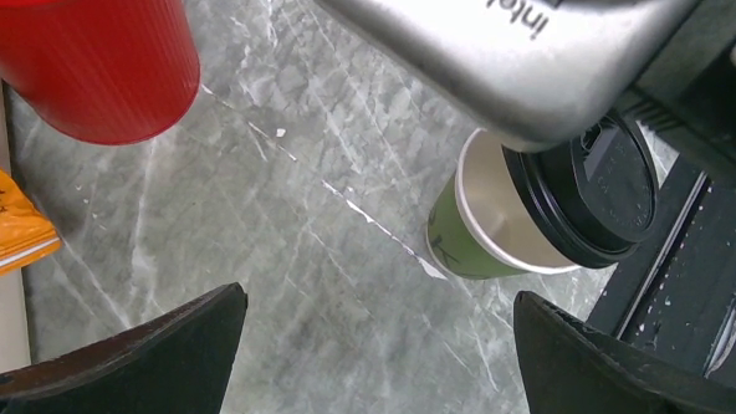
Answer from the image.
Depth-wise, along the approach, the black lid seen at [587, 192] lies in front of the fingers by 2 in.
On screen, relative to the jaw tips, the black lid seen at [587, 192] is higher.
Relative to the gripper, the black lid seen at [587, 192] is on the right.
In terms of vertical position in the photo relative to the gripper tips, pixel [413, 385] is further down.
